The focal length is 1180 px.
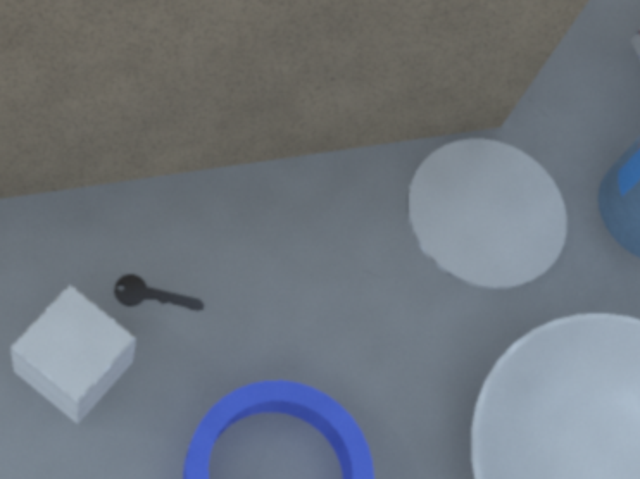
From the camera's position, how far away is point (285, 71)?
61.2 cm

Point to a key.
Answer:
[142,292]

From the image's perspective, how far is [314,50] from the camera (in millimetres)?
599

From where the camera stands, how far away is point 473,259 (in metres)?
0.704

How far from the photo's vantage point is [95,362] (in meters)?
0.593

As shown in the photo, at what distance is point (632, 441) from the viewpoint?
678 millimetres

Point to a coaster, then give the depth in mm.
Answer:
(487, 214), 718 mm
